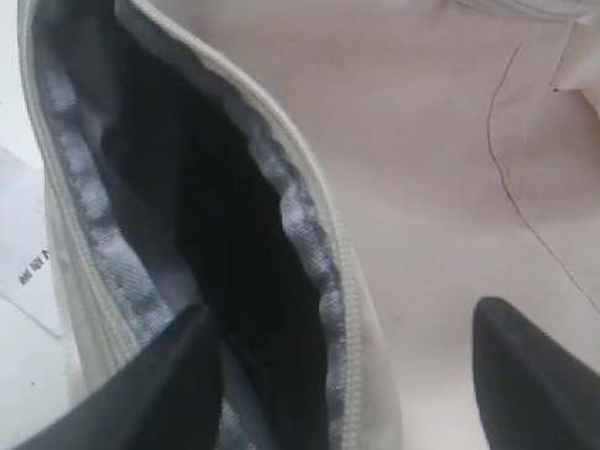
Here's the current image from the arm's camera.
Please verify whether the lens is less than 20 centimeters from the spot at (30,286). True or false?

false

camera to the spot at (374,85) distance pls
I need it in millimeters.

280

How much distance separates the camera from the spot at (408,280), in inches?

11.6

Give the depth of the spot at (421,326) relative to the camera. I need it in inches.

11.3

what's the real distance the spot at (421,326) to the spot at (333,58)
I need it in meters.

0.130

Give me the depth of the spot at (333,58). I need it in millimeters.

258

